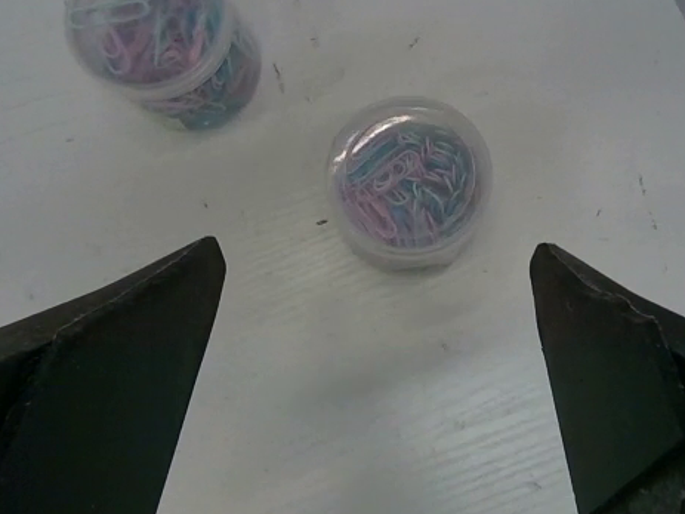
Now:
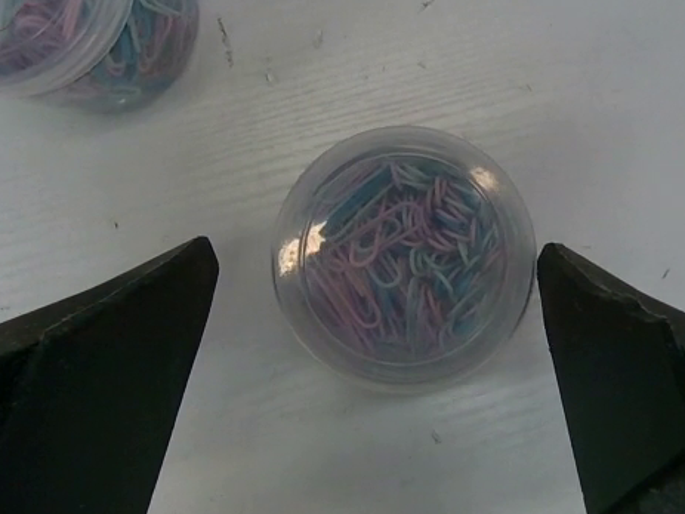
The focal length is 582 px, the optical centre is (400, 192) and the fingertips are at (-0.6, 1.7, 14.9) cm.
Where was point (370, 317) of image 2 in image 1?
[389, 229]
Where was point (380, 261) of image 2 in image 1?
[393, 192]
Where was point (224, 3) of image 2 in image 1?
[277, 54]
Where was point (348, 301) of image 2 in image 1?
[373, 218]
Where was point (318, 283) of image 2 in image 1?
[353, 208]
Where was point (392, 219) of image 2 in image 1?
[400, 163]
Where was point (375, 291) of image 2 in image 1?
[390, 211]
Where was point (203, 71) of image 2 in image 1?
[264, 98]
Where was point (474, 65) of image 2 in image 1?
[448, 82]
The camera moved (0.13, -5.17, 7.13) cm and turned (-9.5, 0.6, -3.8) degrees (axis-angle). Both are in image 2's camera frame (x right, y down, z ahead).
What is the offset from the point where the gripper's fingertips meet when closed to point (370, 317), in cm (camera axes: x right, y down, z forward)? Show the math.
Match in image 1: (389, 229)
Lens distortion: small
Corrected for the turn = (389, 229) rotated by (9.5, -0.6, 3.8) degrees = (384, 131)
Shift in y = 131 − 317 = -186 px
Pixels from centre = 131 − 192 = -61 px
Depth = (focal length × move down − pixels from centre × move ahead) / shift = (582 × (-5.17) − (-61) × 7.13) / (-186) = (-3008.94 − (-434.93)) / (-186) = -2574.01 / (-186) = 13.8 cm
Right of the camera = (x − centre x) × depth / focal length = (370 − 400) × 13.8 / 582 = -0.7 cm
Down from the camera = (y − centre y) × depth / focal length = (317 − 192) × 13.8 / 582 = 3.0 cm
From the fingertips = (right, down, depth) − fingertips = (-0.7, 3.0, 13.8) − (-0.6, 1.7, 14.9) = (-0.1, 1.3, -1.1) cm
Between the fingers? yes
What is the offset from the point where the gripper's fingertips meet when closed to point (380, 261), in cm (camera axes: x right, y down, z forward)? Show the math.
Match in image 1: (393, 192)
Lens distortion: small
Corrected for the turn = (393, 192) rotated by (9.5, -0.6, 3.8) degrees = (390, 94)
Shift in y = 94 − 261 = -167 px
Pixels from centre = 94 − 192 = -98 px
Depth = (focal length × move down − pixels from centre × move ahead) / shift = (582 × (-5.17) − (-98) × 7.13) / (-167) = (-3008.94 − (-698.74)) / (-167) = -2310.2 / (-167) = 13.8 cm
Right of the camera = (x − centre x) × depth / focal length = (380 − 400) × 13.8 / 582 = -0.5 cm
Down from the camera = (y − centre y) × depth / focal length = (261 − 192) × 13.8 / 582 = 1.6 cm
From the fingertips = (right, down, depth) − fingertips = (-0.5, 1.6, 13.8) − (-0.6, 1.7, 14.9) = (0.1, -0.1, -1.1) cm
Between the fingers? yes
